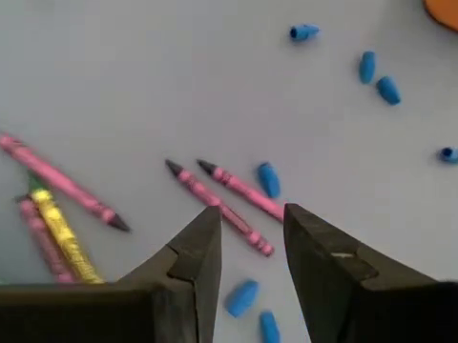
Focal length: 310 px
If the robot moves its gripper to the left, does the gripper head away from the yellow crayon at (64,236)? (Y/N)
N

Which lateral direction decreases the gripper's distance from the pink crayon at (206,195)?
left

